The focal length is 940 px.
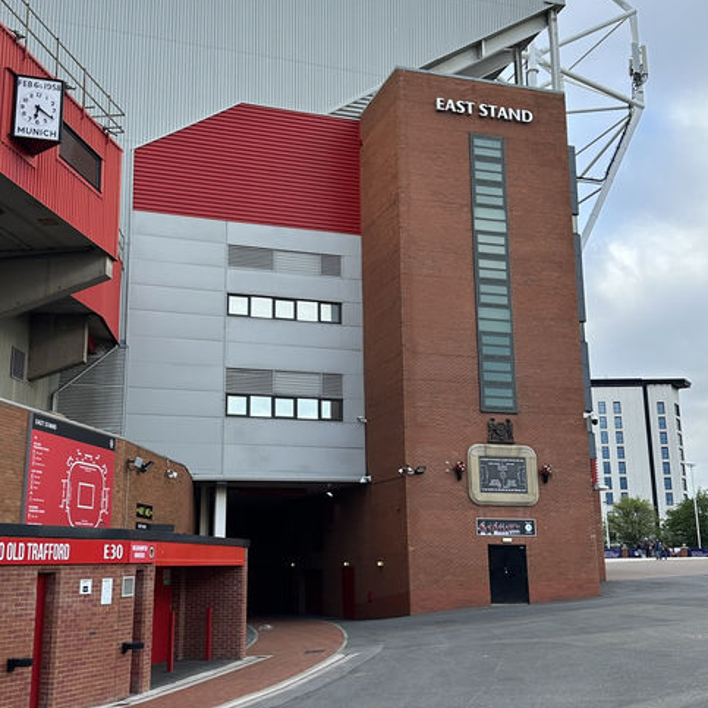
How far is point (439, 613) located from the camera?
3250 cm

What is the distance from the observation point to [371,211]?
39.8 meters

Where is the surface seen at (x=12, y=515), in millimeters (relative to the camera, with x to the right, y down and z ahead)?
(-6941, 3277, 18824)

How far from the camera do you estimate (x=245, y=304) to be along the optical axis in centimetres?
3861

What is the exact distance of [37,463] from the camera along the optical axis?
65.4 ft

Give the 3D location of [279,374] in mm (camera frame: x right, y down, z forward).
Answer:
(-3057, 837, 38282)

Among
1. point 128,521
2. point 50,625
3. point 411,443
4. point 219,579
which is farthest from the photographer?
point 411,443

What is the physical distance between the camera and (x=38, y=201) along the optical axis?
20.4m

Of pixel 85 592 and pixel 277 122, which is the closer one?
pixel 85 592

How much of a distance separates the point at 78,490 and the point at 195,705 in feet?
31.2

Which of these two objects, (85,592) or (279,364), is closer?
(85,592)

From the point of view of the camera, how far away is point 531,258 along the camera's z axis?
1508 inches

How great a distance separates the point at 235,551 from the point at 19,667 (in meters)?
8.66

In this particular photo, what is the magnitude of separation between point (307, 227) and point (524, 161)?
9.43 metres

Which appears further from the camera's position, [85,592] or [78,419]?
[78,419]

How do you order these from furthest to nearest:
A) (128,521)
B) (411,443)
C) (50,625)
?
(411,443) → (128,521) → (50,625)

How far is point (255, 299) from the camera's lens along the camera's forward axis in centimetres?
3878

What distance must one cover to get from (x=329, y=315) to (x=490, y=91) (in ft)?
37.8

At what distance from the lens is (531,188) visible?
38931 mm

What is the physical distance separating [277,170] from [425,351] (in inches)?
426

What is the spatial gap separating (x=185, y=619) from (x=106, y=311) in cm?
1221

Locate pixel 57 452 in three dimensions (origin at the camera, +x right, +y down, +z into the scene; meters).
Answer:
(-6.68, 2.22, 20.95)

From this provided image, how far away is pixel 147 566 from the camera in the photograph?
1585cm
